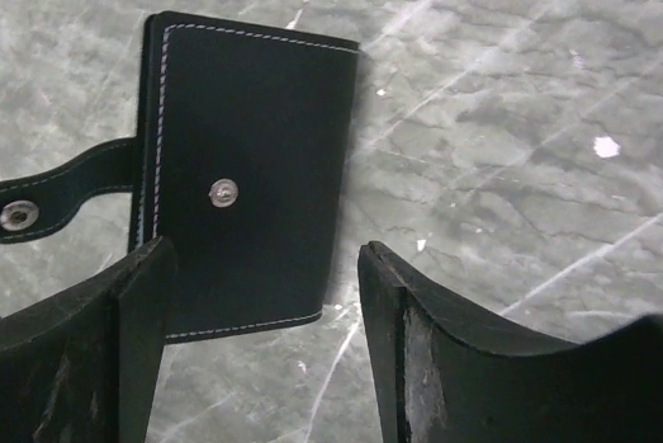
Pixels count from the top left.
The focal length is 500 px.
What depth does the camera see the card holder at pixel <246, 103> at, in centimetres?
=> 15.6
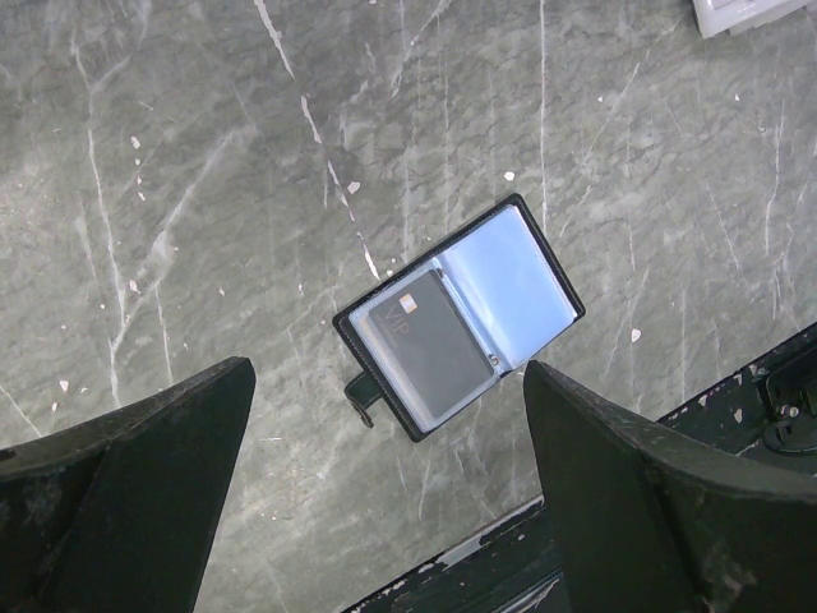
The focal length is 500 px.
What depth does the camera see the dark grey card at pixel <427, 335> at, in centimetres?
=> 32.9
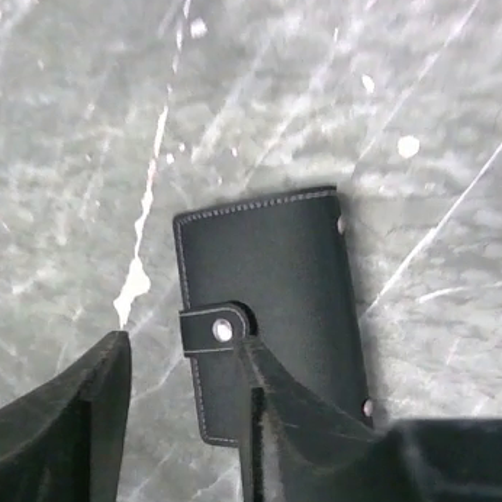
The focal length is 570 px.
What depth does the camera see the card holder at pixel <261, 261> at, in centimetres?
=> 23.3
